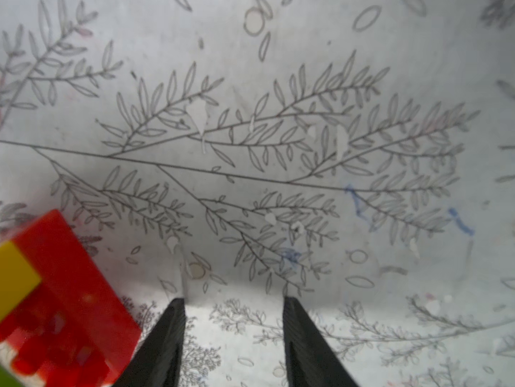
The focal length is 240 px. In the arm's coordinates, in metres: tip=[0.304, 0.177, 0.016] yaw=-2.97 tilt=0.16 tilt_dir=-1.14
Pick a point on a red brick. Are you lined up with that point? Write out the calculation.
Red brick: at (61, 294)
Going straight down, the gripper lands at: (235, 301)
Gap right in the image ≈ -0.060 m
Gap up in the image ≈ 0.015 m
Image right, in the arm's axes = (cos(yaw), sin(yaw)) = (cos(-2.97), sin(-2.97)) = (-0.985, -0.171)
Image up, in the arm's axes = (-sin(yaw), cos(yaw)) = (0.171, -0.985)
Move = gap right · image right + gap up · image up = -0.060 · (-0.985, -0.171) + 0.015 · (0.171, -0.985) = (0.062, -0.005) m
Goal = tip + move = (0.304, 0.177) + (0.062, -0.005) = (0.366, 0.172) m
Length of the move = √(0.062² + (-0.005)²) = 0.062 m
Lined up (within 0.02 m)? 0.062 ≥ 0.02, so no
